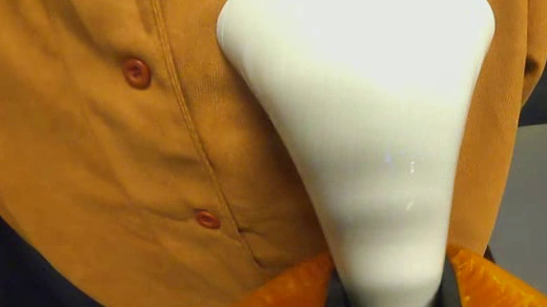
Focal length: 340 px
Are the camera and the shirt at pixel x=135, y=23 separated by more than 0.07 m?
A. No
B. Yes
B. Yes
